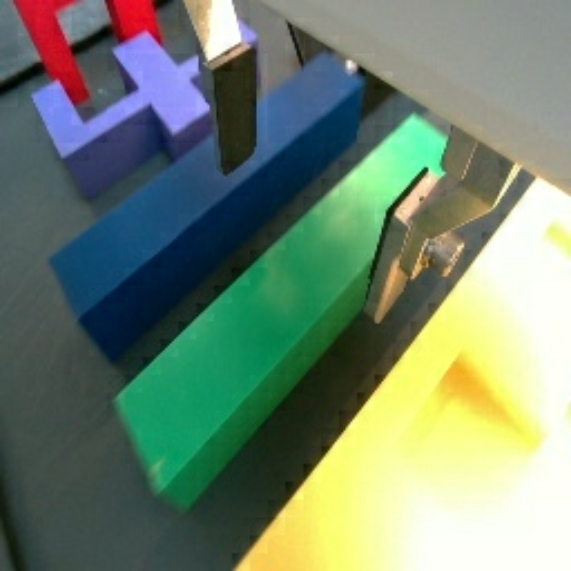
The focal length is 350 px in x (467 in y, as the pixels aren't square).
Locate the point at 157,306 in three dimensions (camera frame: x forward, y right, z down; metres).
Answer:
(0.194, -0.068, 0.008)

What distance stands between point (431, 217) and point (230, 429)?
0.328 feet

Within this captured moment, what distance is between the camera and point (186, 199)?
188 mm

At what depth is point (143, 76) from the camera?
0.823 ft

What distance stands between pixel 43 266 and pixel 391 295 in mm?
214

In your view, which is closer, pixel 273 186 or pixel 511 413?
pixel 511 413

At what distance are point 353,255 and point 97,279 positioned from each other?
0.12 meters

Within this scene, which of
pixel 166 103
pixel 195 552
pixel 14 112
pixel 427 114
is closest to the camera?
pixel 195 552

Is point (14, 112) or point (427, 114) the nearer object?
point (427, 114)

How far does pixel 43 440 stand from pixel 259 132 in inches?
6.70

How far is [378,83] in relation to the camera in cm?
25.9

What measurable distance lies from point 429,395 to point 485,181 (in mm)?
61

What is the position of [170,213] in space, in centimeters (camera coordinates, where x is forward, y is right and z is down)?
(18.5, -5.7, -3.0)

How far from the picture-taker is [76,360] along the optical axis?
19.2 cm

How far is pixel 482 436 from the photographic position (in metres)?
0.12

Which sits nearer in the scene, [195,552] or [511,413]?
[511,413]

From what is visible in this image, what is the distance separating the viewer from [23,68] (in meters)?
0.30

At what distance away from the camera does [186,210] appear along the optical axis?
18.5 centimetres

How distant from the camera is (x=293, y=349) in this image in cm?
15.2

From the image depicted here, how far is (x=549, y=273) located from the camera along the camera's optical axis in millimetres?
150

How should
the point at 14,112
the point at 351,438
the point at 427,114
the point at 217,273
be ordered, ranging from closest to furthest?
the point at 351,438 → the point at 217,273 → the point at 427,114 → the point at 14,112

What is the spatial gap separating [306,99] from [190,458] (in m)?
0.17

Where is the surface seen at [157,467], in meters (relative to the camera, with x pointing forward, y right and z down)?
(0.132, -0.046, 0.051)
